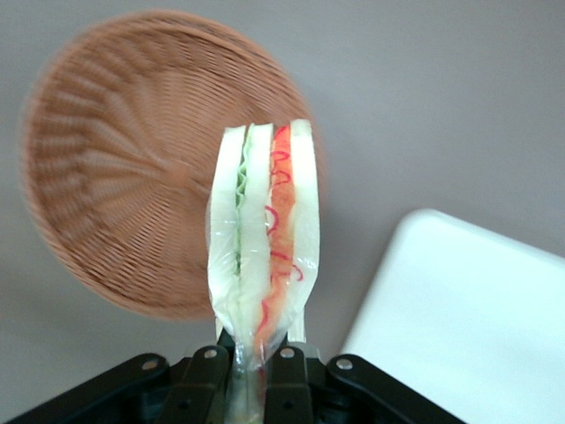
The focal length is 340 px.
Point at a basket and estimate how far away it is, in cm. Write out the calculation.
Position in the image: (116, 168)
Edge pixels: (83, 283), (213, 22)
Size in pixels = √((213 - 83)² + (283 - 22)²) = 292 px
True size ≈ 28.5 cm
Depth = focal length × true size / size in pixels = 340 × 28.5 / 292 = 33.2 cm
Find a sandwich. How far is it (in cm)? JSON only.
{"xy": [262, 255], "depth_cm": 14.3}
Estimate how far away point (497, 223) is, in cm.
37.8
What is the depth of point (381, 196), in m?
0.377
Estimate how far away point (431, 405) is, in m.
0.091
